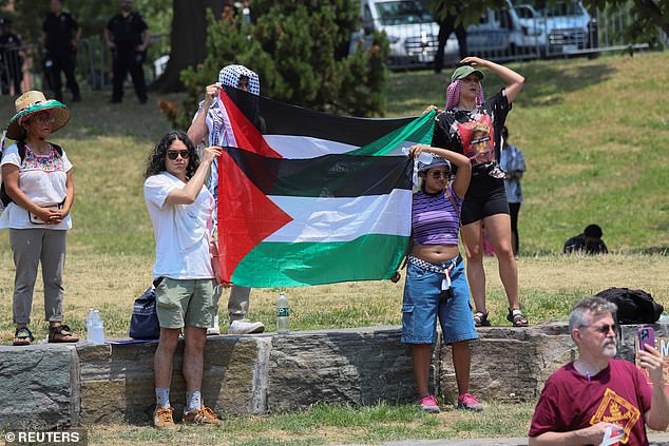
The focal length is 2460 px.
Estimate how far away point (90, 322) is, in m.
15.922
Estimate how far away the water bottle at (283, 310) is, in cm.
1662.5
